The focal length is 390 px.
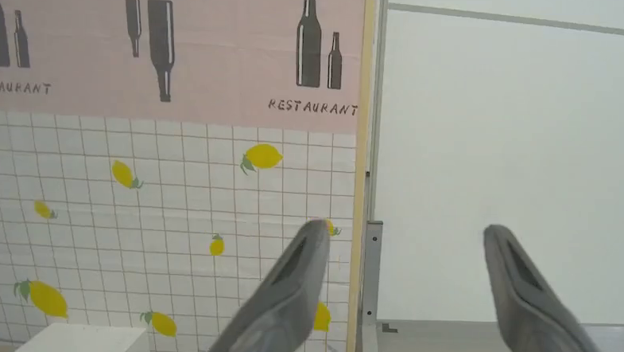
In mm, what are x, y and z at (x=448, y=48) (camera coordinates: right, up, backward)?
(319, 300, -890)

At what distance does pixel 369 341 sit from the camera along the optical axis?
97.4 centimetres

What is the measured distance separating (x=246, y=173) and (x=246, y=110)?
4.89 inches

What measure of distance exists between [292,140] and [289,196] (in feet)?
0.375

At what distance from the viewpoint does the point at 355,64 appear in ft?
2.505

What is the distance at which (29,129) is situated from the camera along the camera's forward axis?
878 millimetres

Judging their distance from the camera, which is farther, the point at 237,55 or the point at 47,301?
the point at 47,301

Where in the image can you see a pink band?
[119,31]

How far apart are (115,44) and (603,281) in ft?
4.207

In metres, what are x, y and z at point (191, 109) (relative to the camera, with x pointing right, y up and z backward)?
(-0.226, 0.127, -0.826)

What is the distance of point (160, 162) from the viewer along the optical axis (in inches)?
33.70

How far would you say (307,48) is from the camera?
77.1 cm

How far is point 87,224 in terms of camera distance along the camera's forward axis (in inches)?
35.73

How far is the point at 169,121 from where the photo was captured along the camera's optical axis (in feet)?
2.744

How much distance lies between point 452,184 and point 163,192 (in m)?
0.657

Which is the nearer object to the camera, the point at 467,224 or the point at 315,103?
the point at 315,103

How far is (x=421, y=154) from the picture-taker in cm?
95.3

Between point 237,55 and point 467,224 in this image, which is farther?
point 467,224
